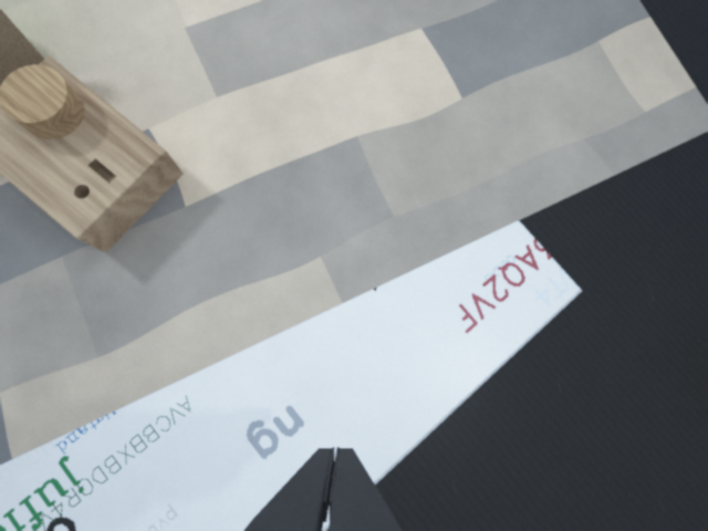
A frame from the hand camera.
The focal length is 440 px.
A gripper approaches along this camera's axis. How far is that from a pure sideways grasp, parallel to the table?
around 78°
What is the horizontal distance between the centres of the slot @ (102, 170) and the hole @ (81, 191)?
around 14 mm
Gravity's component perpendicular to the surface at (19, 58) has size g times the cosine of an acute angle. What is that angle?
around 62°
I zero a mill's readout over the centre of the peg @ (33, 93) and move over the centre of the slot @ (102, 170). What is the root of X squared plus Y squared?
around 42 mm
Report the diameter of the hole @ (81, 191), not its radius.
around 8 mm
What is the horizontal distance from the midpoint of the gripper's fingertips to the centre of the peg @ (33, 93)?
around 217 mm
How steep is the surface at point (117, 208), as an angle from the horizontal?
around 89°
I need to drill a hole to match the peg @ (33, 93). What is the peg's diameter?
around 31 mm
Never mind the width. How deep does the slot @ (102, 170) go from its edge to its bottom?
around 9 mm
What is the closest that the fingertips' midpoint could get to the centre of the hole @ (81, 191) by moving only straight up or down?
around 172 mm
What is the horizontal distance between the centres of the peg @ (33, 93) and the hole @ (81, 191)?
around 48 mm
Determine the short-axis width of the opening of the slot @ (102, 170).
around 5 mm
